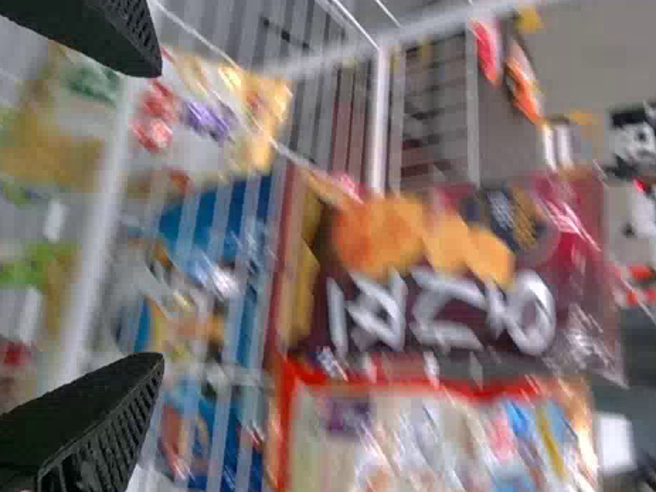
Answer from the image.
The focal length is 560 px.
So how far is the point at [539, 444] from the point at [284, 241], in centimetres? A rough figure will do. 21 centimetres.
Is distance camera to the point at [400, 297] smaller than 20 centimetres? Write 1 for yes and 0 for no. 0
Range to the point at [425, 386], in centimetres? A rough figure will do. 35 centimetres.
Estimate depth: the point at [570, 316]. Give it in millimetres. 368 millimetres.
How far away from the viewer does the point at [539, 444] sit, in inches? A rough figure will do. 13 inches.
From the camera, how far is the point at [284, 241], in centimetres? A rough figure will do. 40 centimetres.
